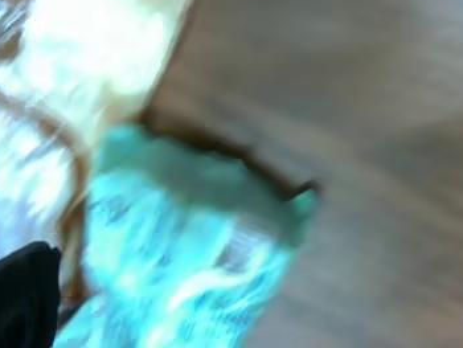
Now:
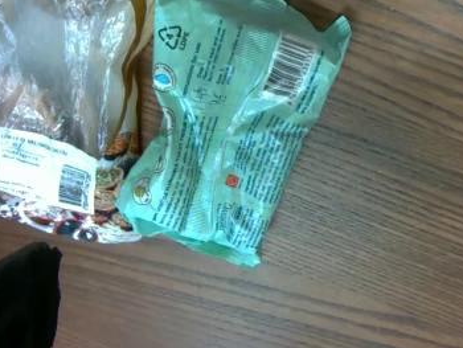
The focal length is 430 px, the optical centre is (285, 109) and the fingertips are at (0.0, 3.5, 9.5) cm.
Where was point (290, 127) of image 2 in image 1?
[240, 311]
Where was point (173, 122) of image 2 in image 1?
[104, 302]
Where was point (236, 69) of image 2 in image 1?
[179, 250]
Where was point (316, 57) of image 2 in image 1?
[276, 236]
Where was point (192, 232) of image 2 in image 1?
out of view
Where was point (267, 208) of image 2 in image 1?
out of view
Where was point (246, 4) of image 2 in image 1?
[198, 175]
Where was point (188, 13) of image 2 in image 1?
[128, 187]
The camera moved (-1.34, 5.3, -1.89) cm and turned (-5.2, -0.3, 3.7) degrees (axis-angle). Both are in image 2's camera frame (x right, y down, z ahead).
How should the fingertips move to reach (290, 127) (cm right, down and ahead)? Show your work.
Match in image 1: (240, 311)
Lens distortion: small
Corrected for the turn = (240, 311) rotated by (5.2, 0.3, -3.7) degrees = (255, 267)
Parallax in y = 267 − 127 = 140 px
Pixels from centre = 267 − 109 = 158 px
Depth = (focal length × move down − pixels from centre × move ahead) / parallax = (430 × 5.3 − 158 × (-1.89)) / 140 = (2279 − (-298.62)) / 140 = 2577.62 / 140 = 18.4 cm
Right of the camera = (x − centre x) × depth / focal length = (290 − 285) × 18.4 / 430 = 0.2 cm
Down from the camera = (y − centre y) × depth / focal length = (127 − 109) × 18.4 / 430 = 0.8 cm
Offset = (right, down, depth) − fingertips = (0.2, 0.8, 18.4) − (0.0, 3.5, 9.5) = (0.2, -2.7, 8.9) cm
Would the fingertips close on that exact spot? no
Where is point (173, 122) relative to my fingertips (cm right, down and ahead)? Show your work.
Match in image 1: (104, 302)
Lens distortion: small
Corrected for the turn = (104, 302) rotated by (5.2, 0.3, -3.7) degrees = (124, 267)
Parallax in y = 267 − 122 = 145 px
Pixels from centre = 267 − 109 = 158 px
Depth = (focal length × move down − pixels from centre × move ahead) / parallax = (430 × 5.3 − 158 × (-1.89)) / 145 = (2279 − (-298.62)) / 145 = 2577.62 / 145 = 17.8 cm
Right of the camera = (x − centre x) × depth / focal length = (173 − 285) × 17.8 / 430 = -4.6 cm
Down from the camera = (y − centre y) × depth / focal length = (122 − 109) × 17.8 / 430 = 0.5 cm
Offset = (right, down, depth) − fingertips = (-4.6, 0.5, 17.8) − (0.0, 3.5, 9.5) = (-4.6, -3.0, 8.3) cm
Would the fingertips close on that exact spot? no
